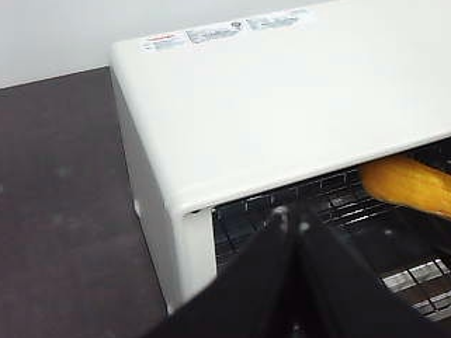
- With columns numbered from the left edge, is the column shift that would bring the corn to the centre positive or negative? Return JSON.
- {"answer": "negative"}
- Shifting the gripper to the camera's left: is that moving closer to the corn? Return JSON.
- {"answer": "no"}
